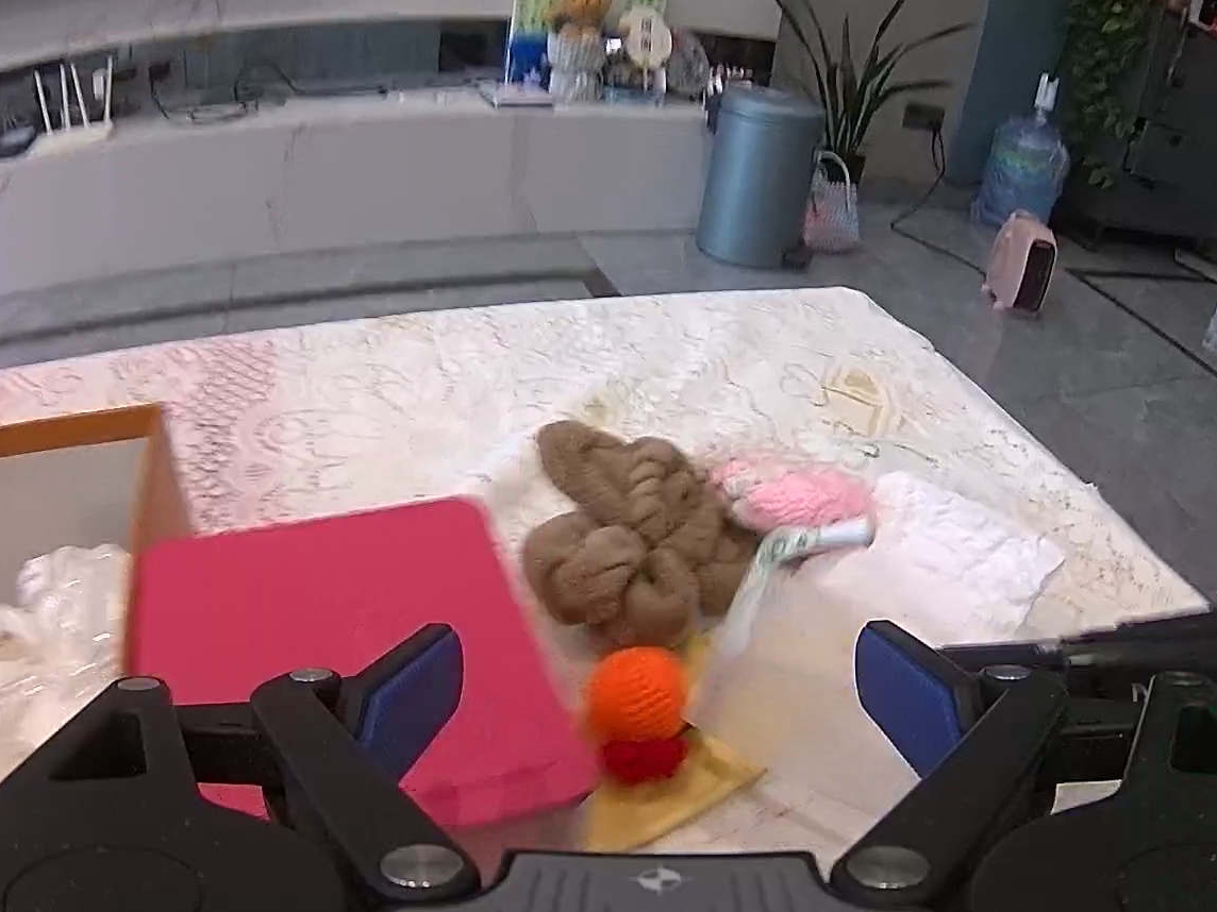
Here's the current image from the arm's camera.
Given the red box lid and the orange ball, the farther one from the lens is the orange ball.
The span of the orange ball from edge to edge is 4 cm.
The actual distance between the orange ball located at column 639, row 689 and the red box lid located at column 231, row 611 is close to 16 cm.
